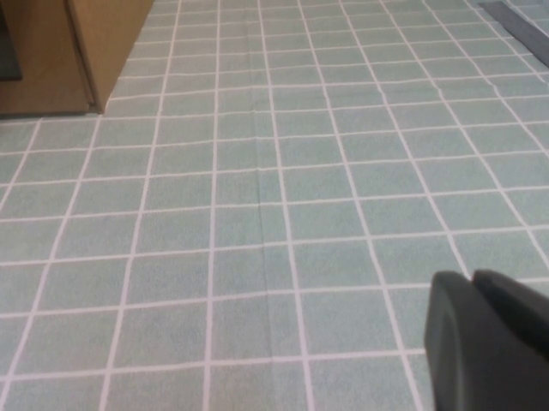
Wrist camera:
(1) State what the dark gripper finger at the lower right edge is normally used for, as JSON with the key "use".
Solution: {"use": "grasping and holding objects"}
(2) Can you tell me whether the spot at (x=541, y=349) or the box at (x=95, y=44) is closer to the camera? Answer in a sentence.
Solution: Of the box at (x=95, y=44) and the spot at (x=541, y=349), the one nearer the lens is the spot at (x=541, y=349).
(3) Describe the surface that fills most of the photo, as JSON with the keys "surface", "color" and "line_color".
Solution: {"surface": "tiled", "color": "pale green", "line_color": "whitish pink"}
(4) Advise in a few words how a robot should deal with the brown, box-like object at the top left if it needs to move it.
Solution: Push slowly, keeping it upright.
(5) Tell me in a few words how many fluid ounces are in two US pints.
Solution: 32 fluid ounces
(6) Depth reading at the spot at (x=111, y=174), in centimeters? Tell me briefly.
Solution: The scene depth at the spot at (x=111, y=174) is 37.7 centimeters.
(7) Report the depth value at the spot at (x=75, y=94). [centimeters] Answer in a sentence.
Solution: The estimated depth of the spot at (x=75, y=94) from the camera is 42.1 centimeters.
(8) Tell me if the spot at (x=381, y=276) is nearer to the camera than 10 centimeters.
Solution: No
